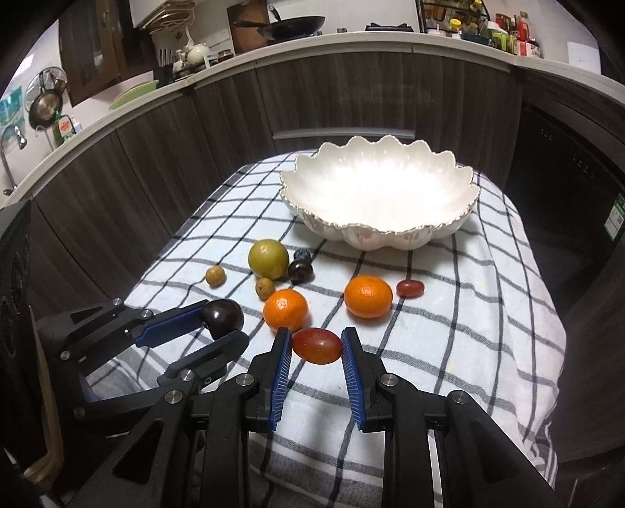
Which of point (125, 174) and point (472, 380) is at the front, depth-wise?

Point (472, 380).

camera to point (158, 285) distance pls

About 308 mm.

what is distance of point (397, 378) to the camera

About 77 mm.

